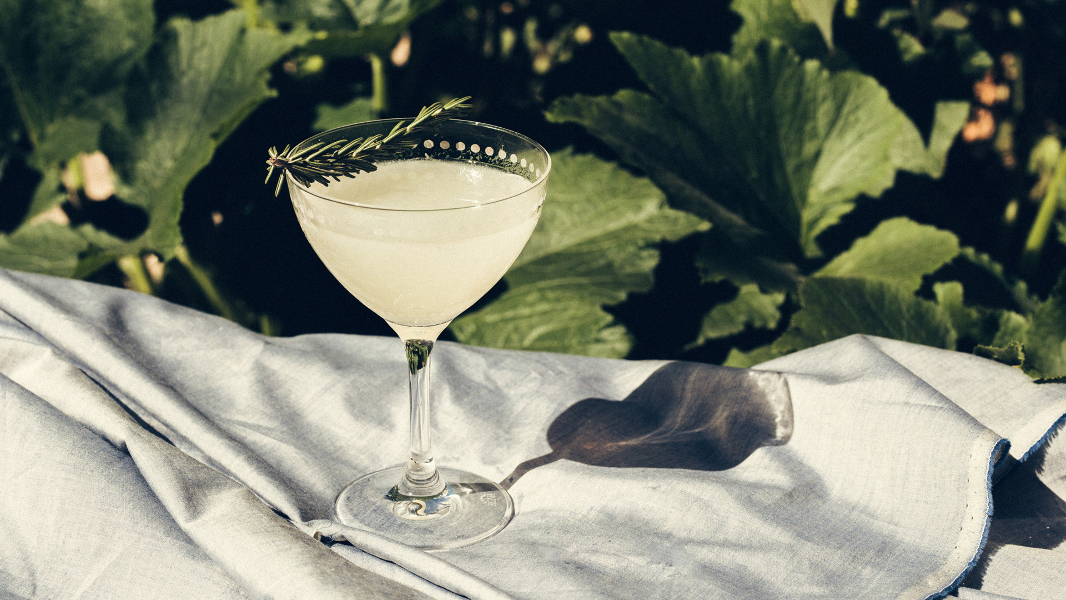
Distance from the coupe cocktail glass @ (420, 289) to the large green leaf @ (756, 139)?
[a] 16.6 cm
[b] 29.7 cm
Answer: [b]
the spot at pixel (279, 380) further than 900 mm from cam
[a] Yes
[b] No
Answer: [b]
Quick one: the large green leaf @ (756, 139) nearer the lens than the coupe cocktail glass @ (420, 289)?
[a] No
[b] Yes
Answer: [a]
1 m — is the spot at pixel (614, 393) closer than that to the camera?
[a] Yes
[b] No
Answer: [a]
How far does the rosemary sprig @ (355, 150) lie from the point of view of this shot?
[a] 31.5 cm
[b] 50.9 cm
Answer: [b]
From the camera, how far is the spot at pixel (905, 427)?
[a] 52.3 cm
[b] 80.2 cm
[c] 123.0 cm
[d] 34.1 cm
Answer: [a]
